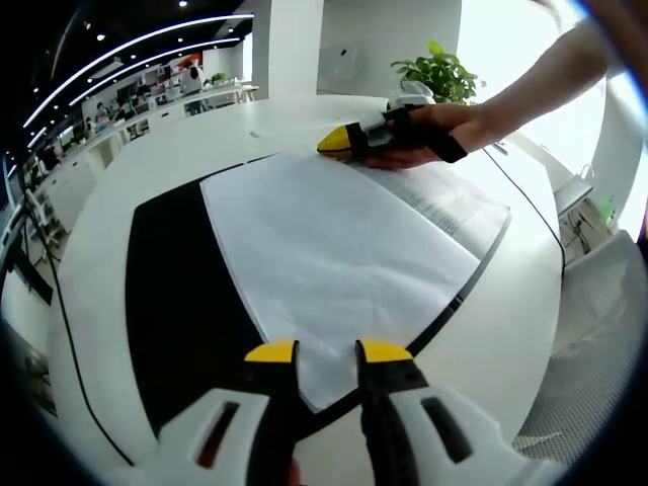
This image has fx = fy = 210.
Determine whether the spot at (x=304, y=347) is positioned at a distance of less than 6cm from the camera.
No.
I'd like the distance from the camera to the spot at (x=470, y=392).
Looks like 9.6cm.
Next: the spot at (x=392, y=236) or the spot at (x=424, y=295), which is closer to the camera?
It looks like the spot at (x=424, y=295) is nearer.
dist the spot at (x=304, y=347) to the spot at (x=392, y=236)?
I'd say 12.3cm.
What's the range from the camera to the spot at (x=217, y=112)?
The camera is 64.5cm from the spot at (x=217, y=112).
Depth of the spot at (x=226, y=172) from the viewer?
Its depth is about 27.1cm.
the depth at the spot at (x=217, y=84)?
Looks like 312.1cm.
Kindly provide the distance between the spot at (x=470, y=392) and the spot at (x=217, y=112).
Roughly 98.2cm in a straight line.
